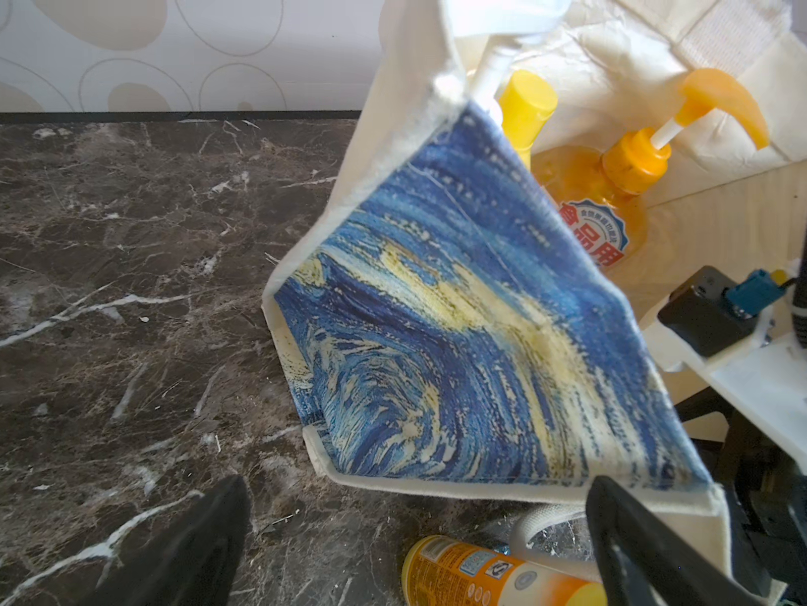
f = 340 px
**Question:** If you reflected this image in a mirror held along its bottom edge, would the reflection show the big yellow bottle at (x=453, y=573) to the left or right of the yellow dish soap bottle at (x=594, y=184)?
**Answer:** left

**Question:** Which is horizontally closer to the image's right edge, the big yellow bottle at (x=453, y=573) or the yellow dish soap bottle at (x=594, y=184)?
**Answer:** the yellow dish soap bottle

